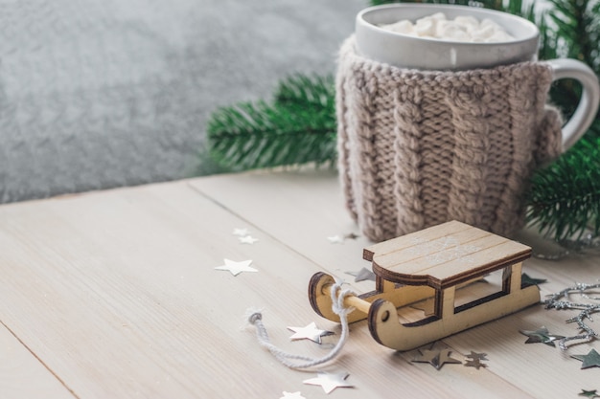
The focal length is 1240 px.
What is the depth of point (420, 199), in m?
0.581
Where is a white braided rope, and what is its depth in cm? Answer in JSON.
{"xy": [306, 359], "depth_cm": 49.5}
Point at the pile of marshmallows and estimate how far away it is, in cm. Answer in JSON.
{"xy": [451, 29], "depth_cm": 58.0}
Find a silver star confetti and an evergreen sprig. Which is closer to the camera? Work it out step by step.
Silver star confetti: pixel (330, 381), depth ≈ 48.4 cm
Evergreen sprig: pixel (278, 127), depth ≈ 69.8 cm
Depths: 48.4 < 69.8
Closer: silver star confetti
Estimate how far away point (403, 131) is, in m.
0.569
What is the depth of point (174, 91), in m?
0.744
